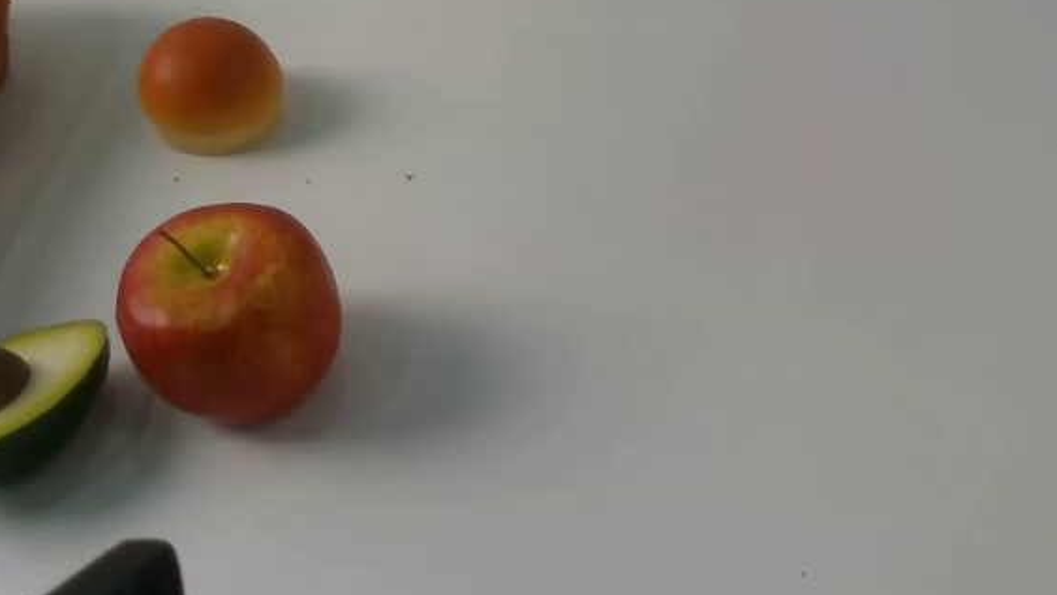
How much is the width of the apple in cm? A rough figure will do. Tell me briefly. Answer: Probably around 7 cm.
what depth is the apple at
Answer in cm. A rough figure will do. Tell me briefly. Answer: About 40 cm.
